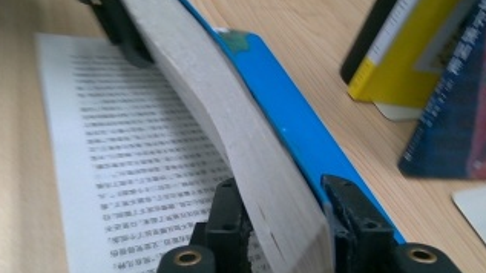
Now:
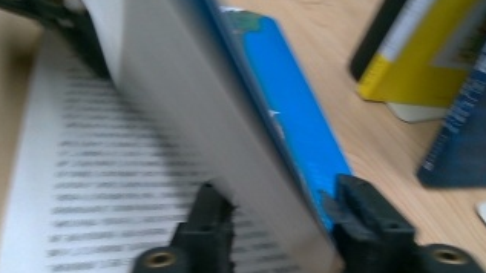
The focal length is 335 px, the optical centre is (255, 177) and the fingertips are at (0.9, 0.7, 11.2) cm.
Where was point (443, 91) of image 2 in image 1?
[424, 93]
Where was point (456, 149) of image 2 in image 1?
[432, 142]
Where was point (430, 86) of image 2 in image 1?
[412, 89]
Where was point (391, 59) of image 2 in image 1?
[377, 62]
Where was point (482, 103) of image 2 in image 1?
[451, 100]
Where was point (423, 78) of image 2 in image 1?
[407, 82]
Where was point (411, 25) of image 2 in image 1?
[393, 33]
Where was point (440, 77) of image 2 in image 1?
[422, 81]
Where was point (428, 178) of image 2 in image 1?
[408, 168]
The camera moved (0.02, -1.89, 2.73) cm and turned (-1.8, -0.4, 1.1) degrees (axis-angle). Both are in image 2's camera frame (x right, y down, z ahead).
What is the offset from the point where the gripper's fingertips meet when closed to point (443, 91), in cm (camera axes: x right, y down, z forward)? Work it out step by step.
In image 1: (424, 93)
Lens distortion: small, but the point shifts too little to triangulate reliably
Depth ≈ 30.0 cm
Right of the camera ≈ 17.0 cm
Down from the camera ≈ -7.8 cm
From the fingertips = (right, down, depth) - fingertips = (17.0, -7.8, 30.0) - (0.9, 0.7, 11.2) = (16.1, -8.5, 18.8) cm
Between the fingers? no
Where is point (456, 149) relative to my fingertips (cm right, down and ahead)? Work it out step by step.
In image 1: (432, 142)
Lens distortion: small
Without the rotation = (432, 142) rotated by (1.8, 0.4, -1.1) degrees = (435, 128)
Shift in x = 435 - 456 = -21 px
Pixels from centre = 435 - 255 = 180 px
Depth = (focal length × move right - pixels from centre × move ahead) / shift = (335 × 0.02 - 180 × 2.73) / (-21) = (6.7 - 491.4) / (-21) = -484.7 / (-21) = 23.1 cm
Right of the camera = (x - centre x) × depth / focal length = (456 - 255) × 23.1 / 335 = 13.9 cm
Down from the camera = (y - centre y) × depth / focal length = (149 - 177) × 23.1 / 335 = -1.9 cm
From the fingertips = (right, down, depth) - fingertips = (13.9, -1.9, 23.1) - (0.9, 0.7, 11.2) = (13.0, -2.6, 11.9) cm
Between the fingers? no
